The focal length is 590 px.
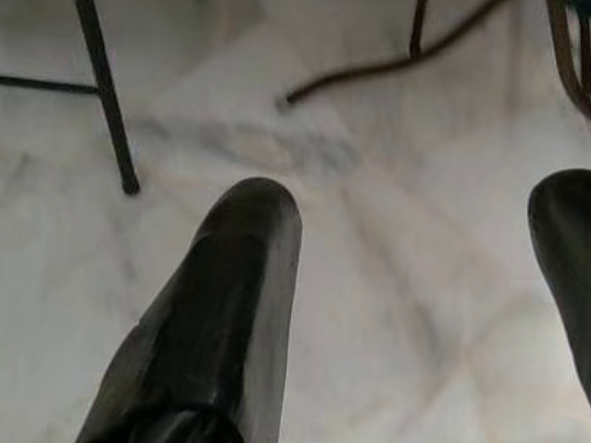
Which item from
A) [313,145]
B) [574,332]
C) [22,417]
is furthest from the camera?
[313,145]

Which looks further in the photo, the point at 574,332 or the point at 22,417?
the point at 22,417

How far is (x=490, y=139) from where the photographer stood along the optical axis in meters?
0.934

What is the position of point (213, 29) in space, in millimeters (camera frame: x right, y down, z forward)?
(-144, -342, 1035)

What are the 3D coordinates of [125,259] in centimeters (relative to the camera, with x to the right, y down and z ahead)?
(-23.9, 5.3, 84.2)

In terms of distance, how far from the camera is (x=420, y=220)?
868mm

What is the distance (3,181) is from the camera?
2.928ft

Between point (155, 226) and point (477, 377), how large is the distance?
0.495 m

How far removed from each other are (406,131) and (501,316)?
1.080ft

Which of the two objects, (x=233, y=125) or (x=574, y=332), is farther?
(x=233, y=125)

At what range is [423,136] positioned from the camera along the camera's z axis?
936 millimetres

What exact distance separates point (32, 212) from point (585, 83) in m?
0.923

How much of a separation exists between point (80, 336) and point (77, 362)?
0.114ft

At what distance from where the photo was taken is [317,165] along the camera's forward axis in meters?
0.909

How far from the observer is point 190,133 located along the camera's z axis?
0.932 m

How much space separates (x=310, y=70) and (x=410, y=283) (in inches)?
16.09

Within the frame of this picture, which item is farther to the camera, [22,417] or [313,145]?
[313,145]

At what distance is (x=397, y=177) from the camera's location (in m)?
0.901

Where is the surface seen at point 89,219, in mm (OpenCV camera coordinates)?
(-299, -4, 868)

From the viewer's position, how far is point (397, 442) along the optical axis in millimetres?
730

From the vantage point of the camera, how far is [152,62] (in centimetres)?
99.7

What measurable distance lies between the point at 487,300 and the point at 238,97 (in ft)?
1.657

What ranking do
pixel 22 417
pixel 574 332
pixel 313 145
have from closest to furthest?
pixel 574 332 → pixel 22 417 → pixel 313 145
